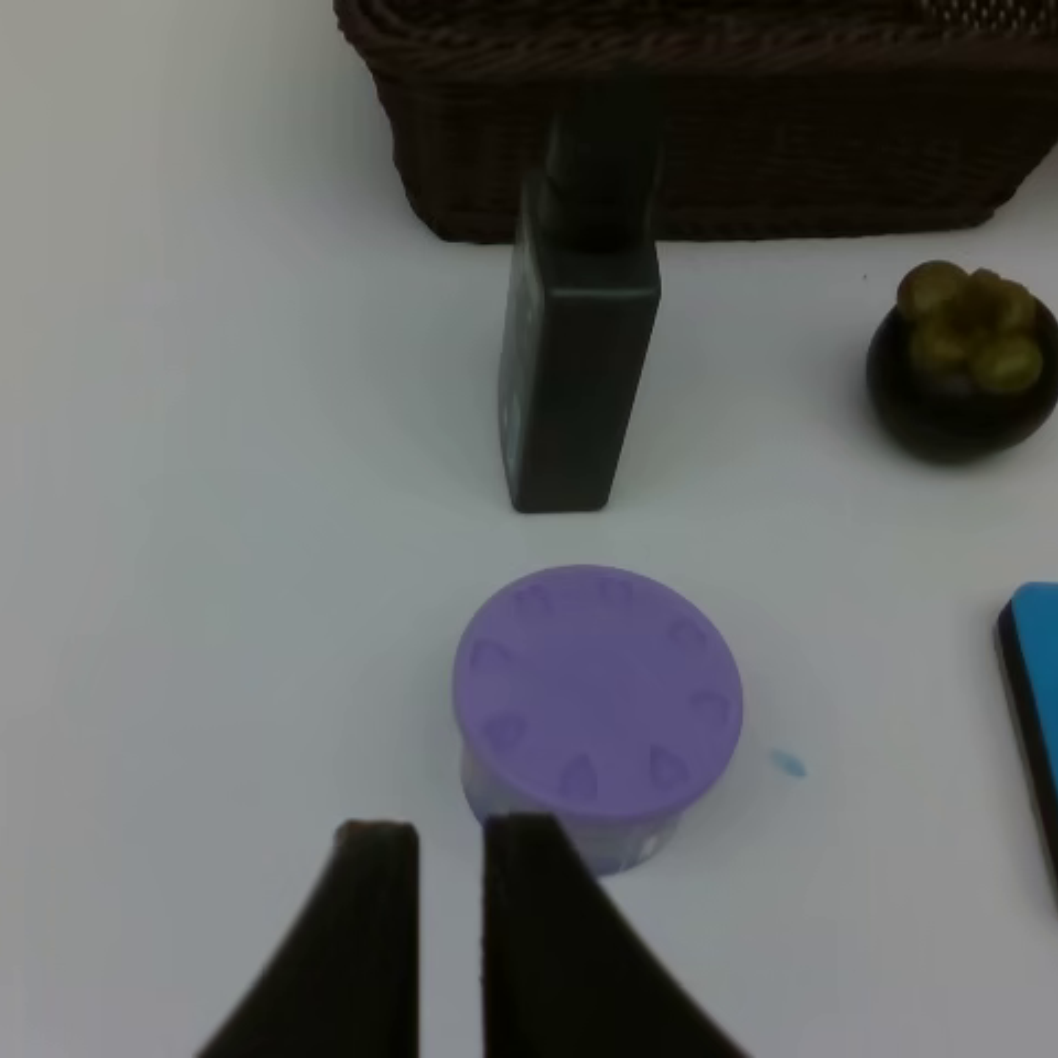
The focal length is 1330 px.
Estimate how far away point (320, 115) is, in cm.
57.1
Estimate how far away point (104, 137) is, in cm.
55.8
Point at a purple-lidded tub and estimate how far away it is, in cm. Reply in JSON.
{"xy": [596, 684], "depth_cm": 35.1}
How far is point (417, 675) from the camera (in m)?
0.412
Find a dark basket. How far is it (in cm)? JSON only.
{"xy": [816, 115], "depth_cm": 46.3}
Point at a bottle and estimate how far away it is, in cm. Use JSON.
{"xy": [587, 287], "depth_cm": 36.8}
